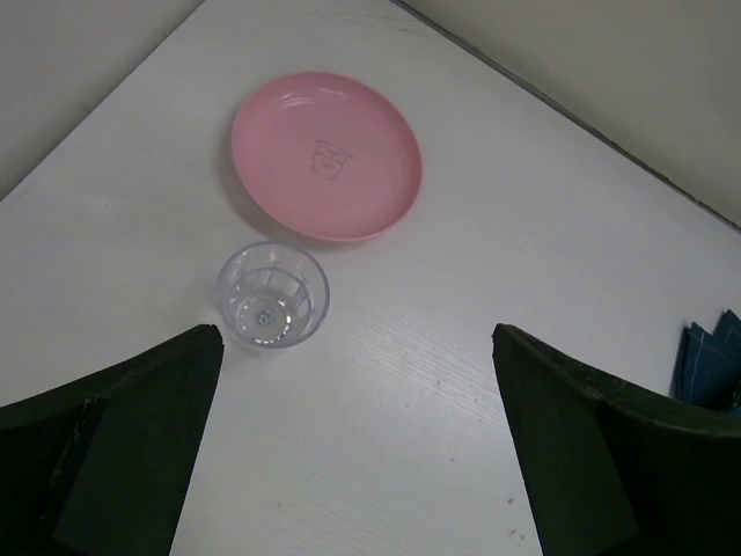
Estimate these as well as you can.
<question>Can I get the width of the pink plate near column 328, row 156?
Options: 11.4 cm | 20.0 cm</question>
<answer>20.0 cm</answer>
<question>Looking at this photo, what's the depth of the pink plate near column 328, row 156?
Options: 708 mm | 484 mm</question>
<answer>484 mm</answer>
